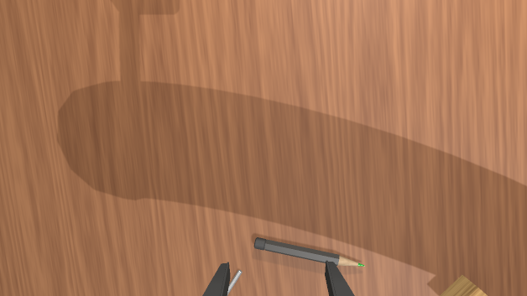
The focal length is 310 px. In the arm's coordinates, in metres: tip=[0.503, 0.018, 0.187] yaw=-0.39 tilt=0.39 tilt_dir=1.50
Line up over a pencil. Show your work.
Pencil: at (303, 252)
Spot straight below the gripper: (293, 222)
Offset right in the picture ≈ 0.008 m
Offset up in the picture ≈ -0.025 m
Picture right, in the arm's axes = (cos(yaw), sin(yaw)) = (cos(-0.39), sin(-0.39)) = (0.925, -0.380)
Picture up, in the arm's axes = (-sin(yaw), cos(yaw)) = (0.380, 0.925)
Move = offset right × picture right + offset up × picture up = 0.008 × (0.925, -0.380) + (-0.025) × (0.380, 0.925) = (-0.002, -0.026) m
Goal = tip + move = (0.503, 0.018) + (-0.002, -0.026) = (0.501, -0.008) m
Length of the move = √((-0.002)² + (-0.026)²) = 0.026 m
Lined up to begin with (within 0.02 m)? 0.026 ≥ 0.02, so no
